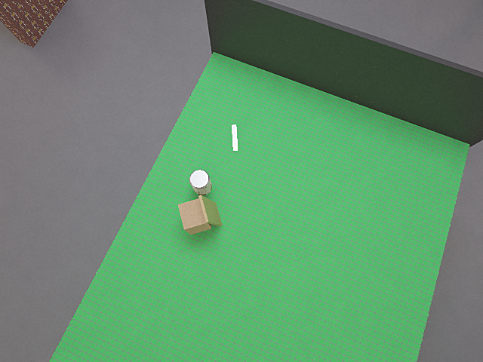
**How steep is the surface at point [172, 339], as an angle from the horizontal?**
approximately 0 deg

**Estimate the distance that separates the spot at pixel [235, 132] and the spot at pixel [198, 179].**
approximately 0.290 meters

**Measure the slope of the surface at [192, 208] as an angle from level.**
approximately 0 deg

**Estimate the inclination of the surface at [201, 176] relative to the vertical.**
approximately 90 deg

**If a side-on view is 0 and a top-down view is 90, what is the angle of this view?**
approximately 74 deg

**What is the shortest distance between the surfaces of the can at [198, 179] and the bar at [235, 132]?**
approximately 0.156 meters

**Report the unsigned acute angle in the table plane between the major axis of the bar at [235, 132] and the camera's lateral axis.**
approximately 86 deg

